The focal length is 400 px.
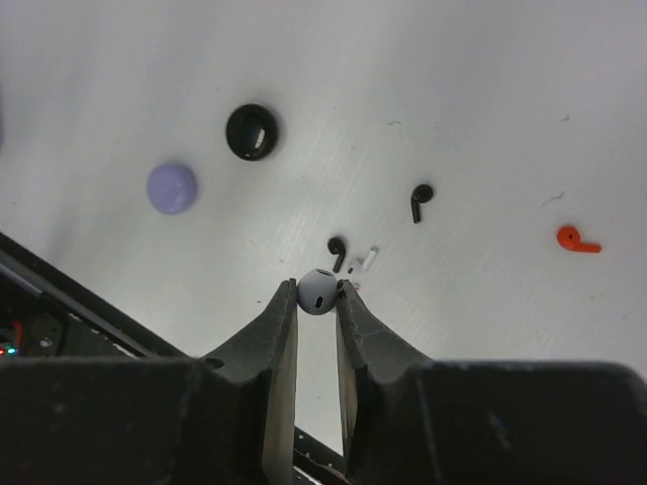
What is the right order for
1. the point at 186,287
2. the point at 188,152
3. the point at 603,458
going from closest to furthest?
the point at 603,458
the point at 188,152
the point at 186,287

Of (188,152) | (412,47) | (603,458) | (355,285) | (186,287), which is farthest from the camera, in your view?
(186,287)

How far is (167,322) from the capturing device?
16.80 inches

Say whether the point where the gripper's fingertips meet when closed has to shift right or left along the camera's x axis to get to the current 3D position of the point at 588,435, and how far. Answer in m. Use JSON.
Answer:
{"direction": "right", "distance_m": 0.022}

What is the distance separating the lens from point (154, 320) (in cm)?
43.1

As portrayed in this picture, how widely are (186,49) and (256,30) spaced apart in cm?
7.2

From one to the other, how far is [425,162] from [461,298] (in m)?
0.118

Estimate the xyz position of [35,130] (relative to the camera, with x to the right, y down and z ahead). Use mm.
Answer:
(-317, -125, 430)

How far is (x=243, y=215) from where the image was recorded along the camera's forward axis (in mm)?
376

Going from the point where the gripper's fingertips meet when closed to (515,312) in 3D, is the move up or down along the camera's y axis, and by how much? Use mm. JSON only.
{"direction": "down", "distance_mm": 40}

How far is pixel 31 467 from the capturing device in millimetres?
29

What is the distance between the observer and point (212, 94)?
14.26 inches

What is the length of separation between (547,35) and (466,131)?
0.083 metres

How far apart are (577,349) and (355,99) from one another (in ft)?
0.886

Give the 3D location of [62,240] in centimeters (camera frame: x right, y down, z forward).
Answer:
(-30.0, -0.3, 44.9)

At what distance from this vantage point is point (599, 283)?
0.981ft

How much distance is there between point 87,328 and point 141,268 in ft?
0.373

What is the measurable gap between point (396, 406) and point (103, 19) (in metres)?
0.467

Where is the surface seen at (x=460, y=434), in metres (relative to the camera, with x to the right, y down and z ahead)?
(0.011, 0.015, 0.030)

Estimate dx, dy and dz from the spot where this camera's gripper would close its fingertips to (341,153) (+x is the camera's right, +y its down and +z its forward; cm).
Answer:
(1.7, -9.5, 18.9)

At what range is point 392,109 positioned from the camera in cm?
32.0

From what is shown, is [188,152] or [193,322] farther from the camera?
[193,322]

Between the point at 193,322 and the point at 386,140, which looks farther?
the point at 193,322

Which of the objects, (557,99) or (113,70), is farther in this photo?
(113,70)

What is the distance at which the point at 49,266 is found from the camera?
464mm

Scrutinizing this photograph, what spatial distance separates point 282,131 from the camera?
34.9cm

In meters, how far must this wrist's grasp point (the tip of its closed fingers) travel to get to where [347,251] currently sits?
0.204
